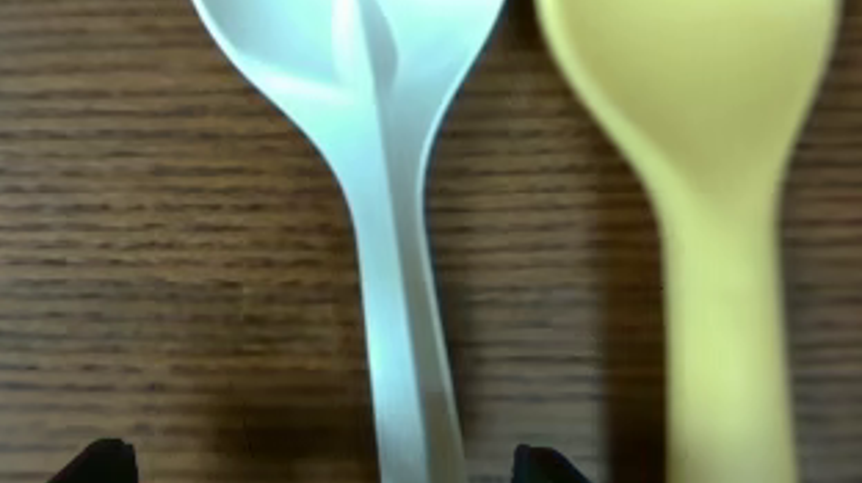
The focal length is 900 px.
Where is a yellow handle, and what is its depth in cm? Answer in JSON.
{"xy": [733, 462], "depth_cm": 9.8}
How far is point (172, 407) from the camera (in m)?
0.107
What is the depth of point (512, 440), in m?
0.109
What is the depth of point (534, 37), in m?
0.105
